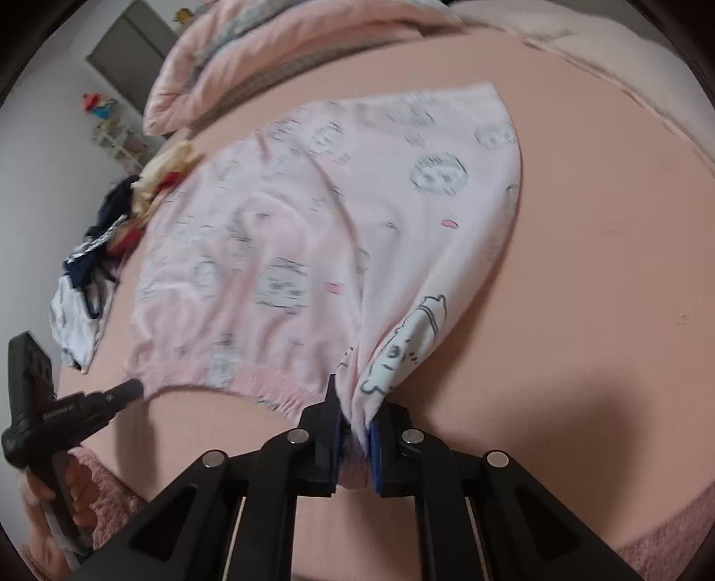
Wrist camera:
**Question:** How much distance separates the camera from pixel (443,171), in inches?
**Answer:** It's about 7.4 in away.

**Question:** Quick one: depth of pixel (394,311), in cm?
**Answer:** That's 14.2 cm.

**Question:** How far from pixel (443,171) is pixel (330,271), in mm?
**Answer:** Roughly 117 mm in a straight line.

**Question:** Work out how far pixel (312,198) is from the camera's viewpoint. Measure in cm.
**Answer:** Looks like 22.9 cm.

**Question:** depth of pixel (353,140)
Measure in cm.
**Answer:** It's about 25.2 cm away.

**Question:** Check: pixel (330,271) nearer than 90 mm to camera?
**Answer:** No

